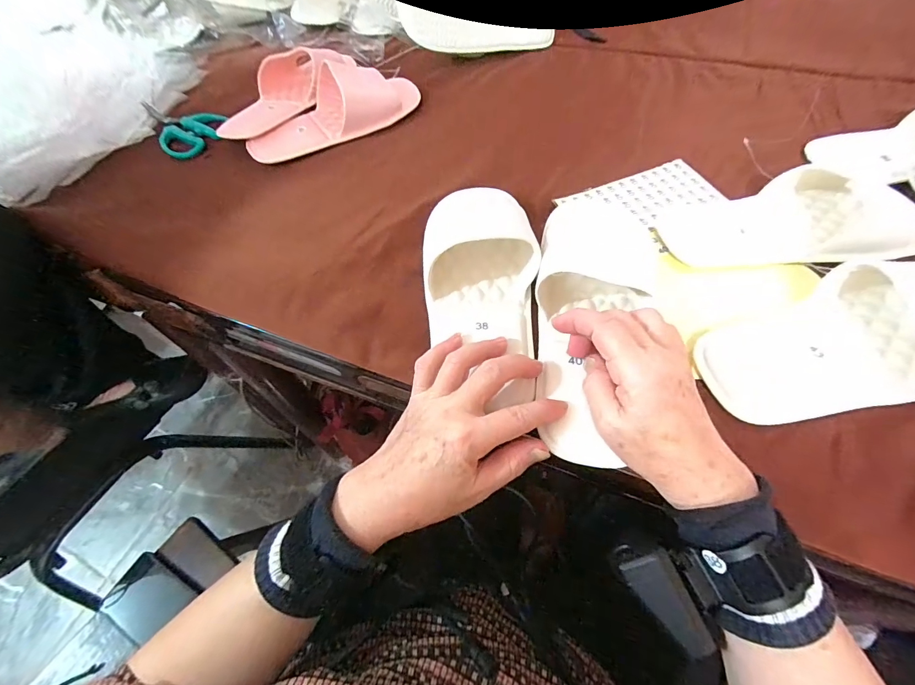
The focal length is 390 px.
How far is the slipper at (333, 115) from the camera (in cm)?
47.4
